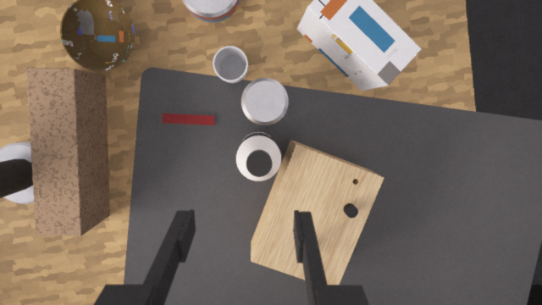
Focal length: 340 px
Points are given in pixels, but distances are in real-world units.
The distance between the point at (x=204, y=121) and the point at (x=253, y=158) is 15.5 cm.
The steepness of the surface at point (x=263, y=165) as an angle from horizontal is 0 deg.
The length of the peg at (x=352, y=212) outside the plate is 1.3 cm.
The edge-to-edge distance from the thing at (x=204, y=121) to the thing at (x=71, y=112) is 8.1 cm.
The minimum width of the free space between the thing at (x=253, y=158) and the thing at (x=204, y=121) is 4.8 cm.
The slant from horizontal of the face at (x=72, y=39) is 54 deg.
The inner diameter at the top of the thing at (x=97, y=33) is 9.5 cm.
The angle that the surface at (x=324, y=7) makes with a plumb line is 90 deg.
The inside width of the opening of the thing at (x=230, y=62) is 4.3 cm.
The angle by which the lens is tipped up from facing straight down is 7 deg.
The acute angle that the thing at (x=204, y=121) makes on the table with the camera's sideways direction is 3 deg.
